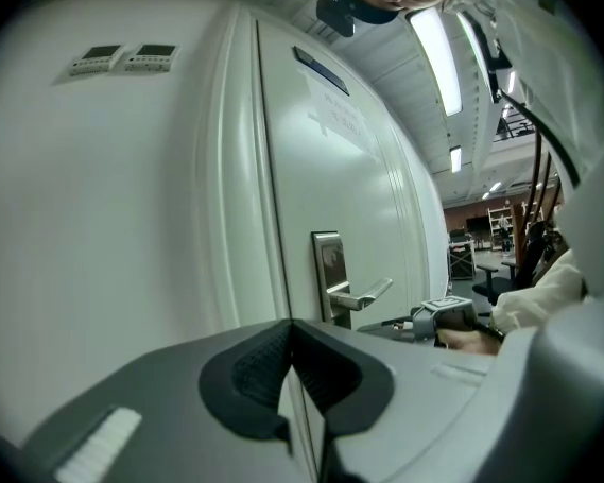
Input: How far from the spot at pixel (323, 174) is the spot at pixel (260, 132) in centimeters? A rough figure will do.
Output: 14 cm
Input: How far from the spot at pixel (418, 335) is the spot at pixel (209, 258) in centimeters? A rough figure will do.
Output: 32 cm
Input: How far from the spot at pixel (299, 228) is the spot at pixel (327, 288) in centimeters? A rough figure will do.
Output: 11 cm
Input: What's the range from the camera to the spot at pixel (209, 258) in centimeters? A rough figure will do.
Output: 15 cm
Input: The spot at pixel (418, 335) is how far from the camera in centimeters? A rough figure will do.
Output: 21 cm
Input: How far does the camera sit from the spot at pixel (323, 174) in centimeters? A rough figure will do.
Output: 31 cm
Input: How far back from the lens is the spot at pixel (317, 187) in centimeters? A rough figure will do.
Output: 30 cm
